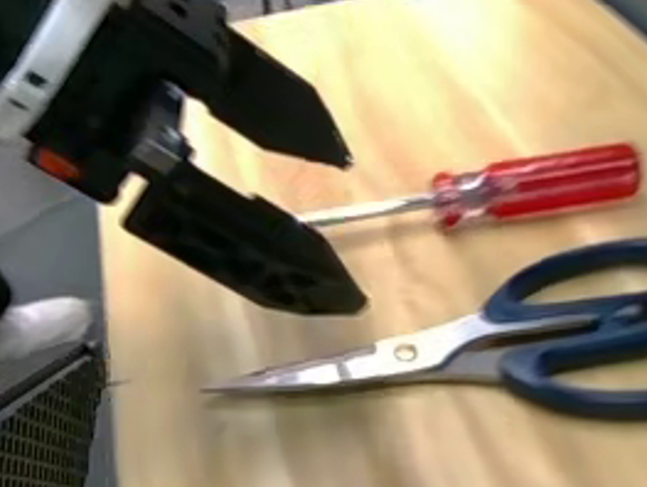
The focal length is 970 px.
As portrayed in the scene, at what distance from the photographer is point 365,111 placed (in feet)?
1.60

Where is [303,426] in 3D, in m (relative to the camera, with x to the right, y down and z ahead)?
(-0.006, 0.060, 0.316)

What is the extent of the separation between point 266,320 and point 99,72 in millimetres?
136

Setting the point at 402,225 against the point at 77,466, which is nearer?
the point at 77,466

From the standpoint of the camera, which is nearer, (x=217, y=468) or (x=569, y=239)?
(x=217, y=468)

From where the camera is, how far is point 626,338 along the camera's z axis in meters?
0.32

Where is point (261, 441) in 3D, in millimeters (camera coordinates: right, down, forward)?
(-20, 65, 314)

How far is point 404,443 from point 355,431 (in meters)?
0.02

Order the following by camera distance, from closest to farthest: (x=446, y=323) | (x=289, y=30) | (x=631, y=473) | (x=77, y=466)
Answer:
(x=77, y=466) < (x=631, y=473) < (x=446, y=323) < (x=289, y=30)

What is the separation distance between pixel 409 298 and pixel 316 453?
79mm

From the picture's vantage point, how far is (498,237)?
1.268ft

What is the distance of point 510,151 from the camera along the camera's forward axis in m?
0.44

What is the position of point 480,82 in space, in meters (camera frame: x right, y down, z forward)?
(0.080, -0.081, 0.496)

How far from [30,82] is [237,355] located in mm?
141

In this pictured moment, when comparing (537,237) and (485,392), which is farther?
(537,237)

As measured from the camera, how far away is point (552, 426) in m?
0.30

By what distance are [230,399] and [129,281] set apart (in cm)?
8.7

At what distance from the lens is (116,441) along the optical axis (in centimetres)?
32.2

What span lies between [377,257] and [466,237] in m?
0.04

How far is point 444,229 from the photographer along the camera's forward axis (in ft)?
1.29

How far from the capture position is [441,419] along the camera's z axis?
1.023ft

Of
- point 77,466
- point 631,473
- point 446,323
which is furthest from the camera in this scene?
point 446,323

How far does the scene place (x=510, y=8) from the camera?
56.7 cm
